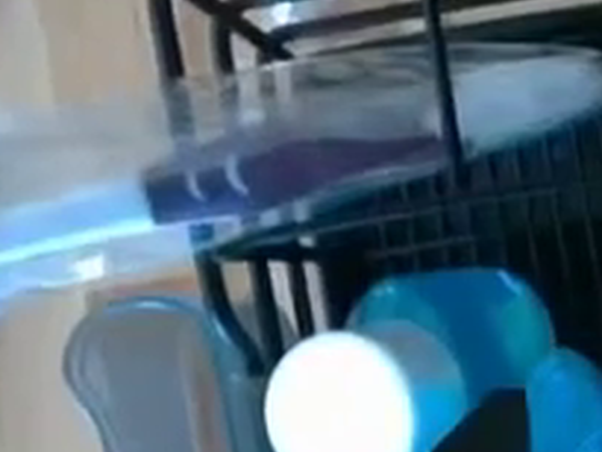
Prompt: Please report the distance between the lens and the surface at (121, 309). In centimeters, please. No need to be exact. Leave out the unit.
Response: 25

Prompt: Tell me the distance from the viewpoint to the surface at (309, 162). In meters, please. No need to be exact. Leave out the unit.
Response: 0.13

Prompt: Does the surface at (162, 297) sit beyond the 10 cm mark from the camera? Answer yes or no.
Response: yes

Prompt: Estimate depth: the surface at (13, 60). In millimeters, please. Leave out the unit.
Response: 258

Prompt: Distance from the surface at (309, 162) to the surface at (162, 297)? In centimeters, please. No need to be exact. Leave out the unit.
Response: 12

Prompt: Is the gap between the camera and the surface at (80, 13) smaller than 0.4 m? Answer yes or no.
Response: yes

